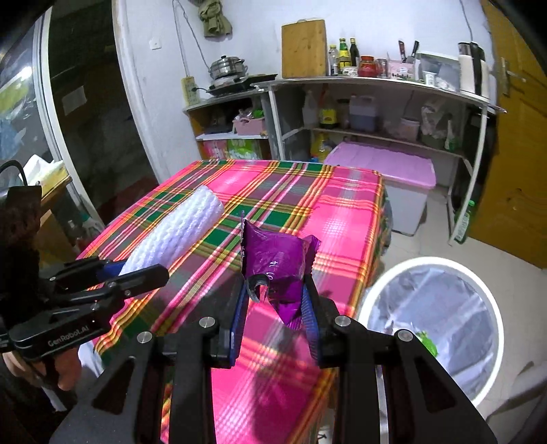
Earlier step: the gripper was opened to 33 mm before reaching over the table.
Say the depth of the point at 132,196. [m]
2.0 metres
Where along the depth axis is the point at 119,120, counting from the camera? [m]
2.2 metres
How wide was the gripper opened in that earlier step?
The gripper was opened to 33 mm.
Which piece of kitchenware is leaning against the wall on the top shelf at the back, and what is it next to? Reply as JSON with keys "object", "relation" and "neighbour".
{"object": "wooden cutting board", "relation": "next to", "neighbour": "bottles"}
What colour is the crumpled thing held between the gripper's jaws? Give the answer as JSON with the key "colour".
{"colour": "purple"}
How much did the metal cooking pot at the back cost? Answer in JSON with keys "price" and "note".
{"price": null, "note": "The price can't be told from the photo."}
